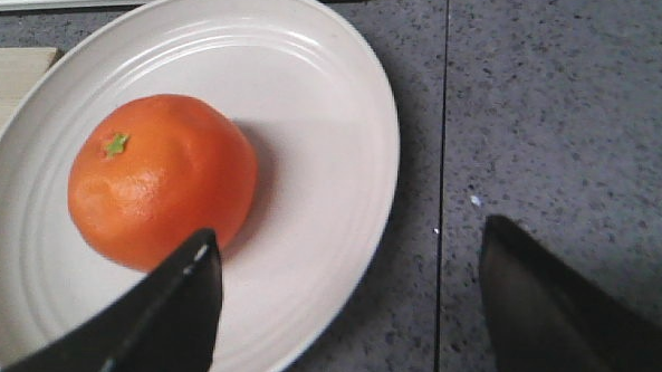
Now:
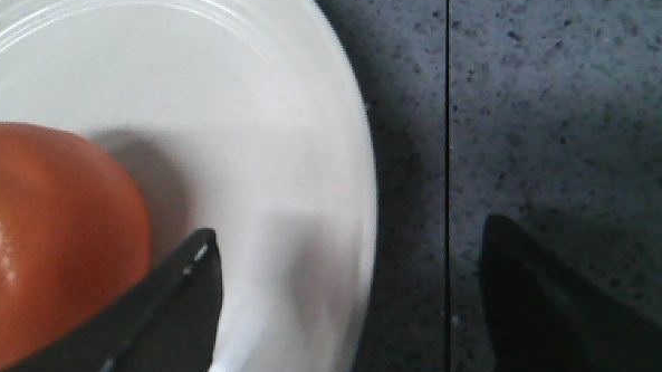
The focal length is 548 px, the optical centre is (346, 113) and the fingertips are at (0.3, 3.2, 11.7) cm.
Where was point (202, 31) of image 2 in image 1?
[287, 62]
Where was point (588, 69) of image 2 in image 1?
[532, 91]
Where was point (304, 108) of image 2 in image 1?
[353, 110]
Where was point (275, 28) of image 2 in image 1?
[337, 58]
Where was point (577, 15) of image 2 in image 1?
[526, 59]
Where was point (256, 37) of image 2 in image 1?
[324, 65]
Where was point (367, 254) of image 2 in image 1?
[389, 189]
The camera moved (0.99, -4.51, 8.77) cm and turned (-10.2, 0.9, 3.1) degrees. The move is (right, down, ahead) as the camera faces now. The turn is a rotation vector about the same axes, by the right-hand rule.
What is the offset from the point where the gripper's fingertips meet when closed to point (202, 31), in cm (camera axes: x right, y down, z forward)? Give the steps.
Same point in image 1: (287, 62)
Lens distortion: small
With the camera's turn undone = (287, 62) rotated by (10.2, -0.9, -3.1) degrees = (271, -36)
Shift in x = 271 - 202 = 69 px
Pixels from centre = 271 - 346 = -75 px
Depth = (focal length × move right - pixels from centre × move ahead) / shift = (548 × 0.99 - (-75) × 8.77) / 69 = (542.52 - (-657.75)) / 69 = 1200.27 / 69 = 17.4 cm
Right of the camera = (x - centre x) × depth / focal length = (202 - 346) × 17.4 / 548 = -4.6 cm
Down from the camera = (y - centre y) × depth / focal length = (31 - 113) × 17.4 / 548 = -2.6 cm
From the fingertips = (right, down, depth) - fingertips = (-4.6, -2.6, 17.4) - (0.3, 3.2, 11.7) = (-4.9, -5.8, 5.7) cm
Between the fingers? no
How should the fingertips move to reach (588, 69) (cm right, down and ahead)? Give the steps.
Same point in image 1: (532, 91)
Lens distortion: small
With the camera's turn undone = (532, 91) rotated by (10.2, -0.9, -3.1) degrees = (523, -18)
Shift in y = -18 - 69 = -87 px
Pixels from centre = -18 - 113 = -131 px
Depth = (focal length × move down - pixels from centre × move ahead) / shift = (548 × (-4.51) - (-131) × 8.77) / (-87) = (-2471.48 - (-1148.87)) / (-87) = -1322.61 / (-87) = 15.2 cm
Right of the camera = (x - centre x) × depth / focal length = (588 - 346) × 15.2 / 548 = 6.7 cm
Down from the camera = (y - centre y) × depth / focal length = (69 - 113) × 15.2 / 548 = -1.2 cm
From the fingertips = (right, down, depth) - fingertips = (6.7, -1.2, 15.2) - (0.3, 3.2, 11.7) = (6.4, -4.4, 3.5) cm
Between the fingers? no
